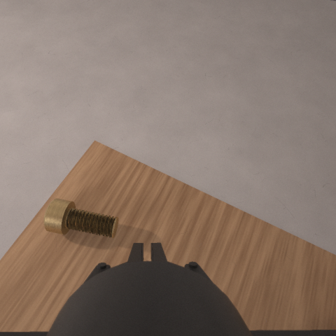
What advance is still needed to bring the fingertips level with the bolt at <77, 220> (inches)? That'd be 2.1in.
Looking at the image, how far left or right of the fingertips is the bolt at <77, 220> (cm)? Roughly 6.2cm left for the bolt at <77, 220>.
